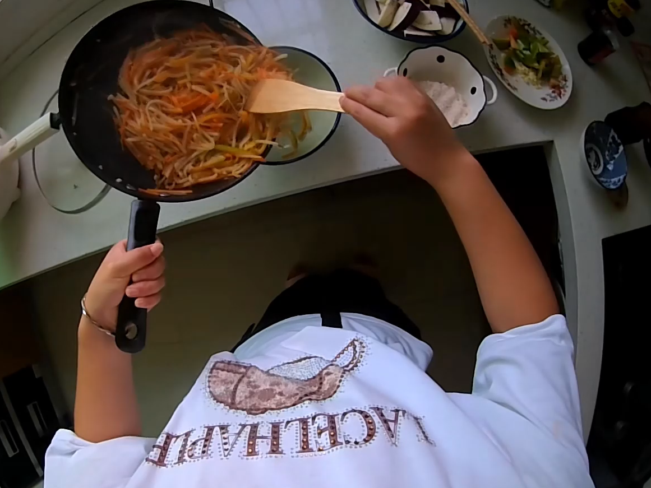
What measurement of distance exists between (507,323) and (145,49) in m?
0.525

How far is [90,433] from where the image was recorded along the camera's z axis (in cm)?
28.3

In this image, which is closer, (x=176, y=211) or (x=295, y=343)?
(x=295, y=343)

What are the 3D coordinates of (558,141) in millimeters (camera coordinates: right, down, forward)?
(410, -181, 480)

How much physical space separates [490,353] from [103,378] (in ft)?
1.308

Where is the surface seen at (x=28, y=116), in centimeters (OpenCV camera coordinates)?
(-76.5, -37.5, 62.8)

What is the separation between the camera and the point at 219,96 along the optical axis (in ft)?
1.329

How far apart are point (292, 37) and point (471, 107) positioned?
6.043 ft

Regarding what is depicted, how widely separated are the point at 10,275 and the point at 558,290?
124.9cm

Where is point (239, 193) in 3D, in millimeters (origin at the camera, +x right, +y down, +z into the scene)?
(-131, -79, 523)

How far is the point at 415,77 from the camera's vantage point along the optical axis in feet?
1.534

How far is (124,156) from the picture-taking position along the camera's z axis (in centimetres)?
35.3

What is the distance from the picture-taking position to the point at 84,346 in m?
0.292

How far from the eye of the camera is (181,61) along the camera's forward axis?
0.378 meters

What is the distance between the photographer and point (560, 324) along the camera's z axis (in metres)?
0.266

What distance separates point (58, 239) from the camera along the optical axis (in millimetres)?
585

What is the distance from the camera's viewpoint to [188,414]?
0.899 ft

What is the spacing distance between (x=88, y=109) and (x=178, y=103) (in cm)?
11.2

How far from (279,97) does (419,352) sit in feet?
1.312
